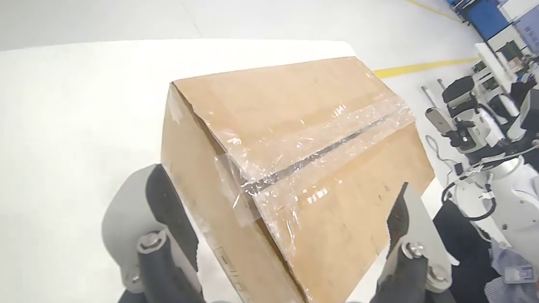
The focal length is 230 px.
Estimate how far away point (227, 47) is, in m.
0.465
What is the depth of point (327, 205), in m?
0.209
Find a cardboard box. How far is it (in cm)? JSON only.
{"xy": [292, 164], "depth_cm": 20.0}
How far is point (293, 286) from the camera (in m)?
0.180
